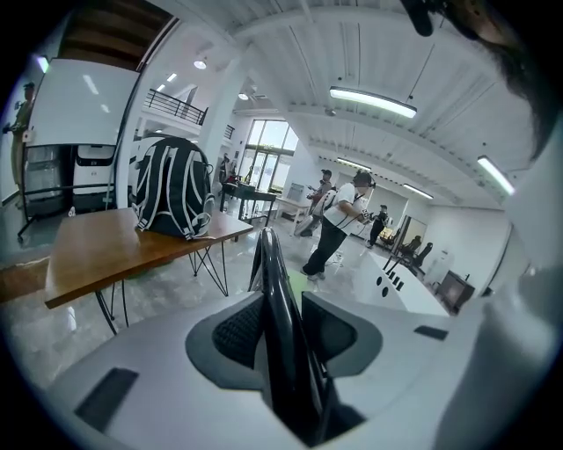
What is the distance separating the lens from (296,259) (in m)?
2.191

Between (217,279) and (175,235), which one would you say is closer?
(175,235)

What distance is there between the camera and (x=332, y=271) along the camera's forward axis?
2120 mm

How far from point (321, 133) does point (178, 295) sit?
175.58 inches

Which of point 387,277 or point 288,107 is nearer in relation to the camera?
point 387,277

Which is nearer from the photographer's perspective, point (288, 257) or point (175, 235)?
point (175, 235)

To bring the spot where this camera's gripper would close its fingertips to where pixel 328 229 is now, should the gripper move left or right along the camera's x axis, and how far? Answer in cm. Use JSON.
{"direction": "right", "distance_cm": 53.0}

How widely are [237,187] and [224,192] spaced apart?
0.911 ft

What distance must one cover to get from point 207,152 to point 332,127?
2974 mm

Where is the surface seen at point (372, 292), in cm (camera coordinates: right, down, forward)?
(103.6, 76.7, 130.0)

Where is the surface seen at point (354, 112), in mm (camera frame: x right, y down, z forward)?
(1335, -2195, 1891)

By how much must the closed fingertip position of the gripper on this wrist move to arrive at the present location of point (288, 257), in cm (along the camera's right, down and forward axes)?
(6.1, 46.5, 206.8)

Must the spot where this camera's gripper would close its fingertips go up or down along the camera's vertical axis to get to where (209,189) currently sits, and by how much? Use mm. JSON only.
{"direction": "up", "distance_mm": 225}

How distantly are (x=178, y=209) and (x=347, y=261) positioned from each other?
9.835 feet

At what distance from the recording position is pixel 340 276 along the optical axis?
2.034 metres

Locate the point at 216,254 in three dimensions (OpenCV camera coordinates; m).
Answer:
(-0.892, 0.368, 1.646)

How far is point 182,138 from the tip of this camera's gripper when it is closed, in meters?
0.632

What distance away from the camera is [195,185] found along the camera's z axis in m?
0.456

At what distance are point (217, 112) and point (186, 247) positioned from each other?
1671mm

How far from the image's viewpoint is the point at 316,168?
4332 mm

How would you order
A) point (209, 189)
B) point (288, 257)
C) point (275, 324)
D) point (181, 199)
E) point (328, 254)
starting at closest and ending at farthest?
point (275, 324), point (181, 199), point (209, 189), point (328, 254), point (288, 257)

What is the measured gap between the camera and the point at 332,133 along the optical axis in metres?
2.996

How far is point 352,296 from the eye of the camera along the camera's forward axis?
5.224 feet

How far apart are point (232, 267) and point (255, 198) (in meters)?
1.144

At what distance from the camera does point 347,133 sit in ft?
8.952

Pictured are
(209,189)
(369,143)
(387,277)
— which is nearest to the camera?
(209,189)

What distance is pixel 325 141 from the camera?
3.714 meters
